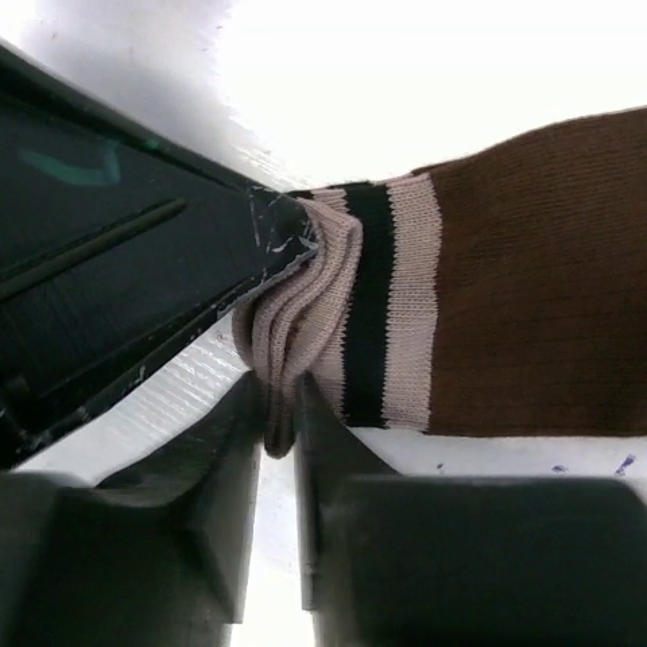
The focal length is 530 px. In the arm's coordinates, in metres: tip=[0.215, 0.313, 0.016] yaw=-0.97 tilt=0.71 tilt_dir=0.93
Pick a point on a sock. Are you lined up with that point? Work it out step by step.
Sock: at (520, 289)
Where the gripper would land if lowered vertically: (277, 386)
Error right in the image ≈ 0.062 m
Error up in the image ≈ 0.030 m
Image right, in the arm's axes = (cos(yaw), sin(yaw)) = (cos(-0.97), sin(-0.97)) = (0.565, -0.825)
Image up, in the arm's axes = (-sin(yaw), cos(yaw)) = (0.825, 0.565)
Move = error right * image right + error up * image up = 0.062 * (0.565, -0.825) + 0.030 * (0.825, 0.565) = (0.060, -0.034) m
Target = tip + move = (0.215, 0.313) + (0.060, -0.034) = (0.275, 0.279) m
Length of the move = sqrt(0.060^2 + (-0.034)^2) = 0.069 m
Lined up (within 0.02 m)? 0.069 >= 0.02, so no
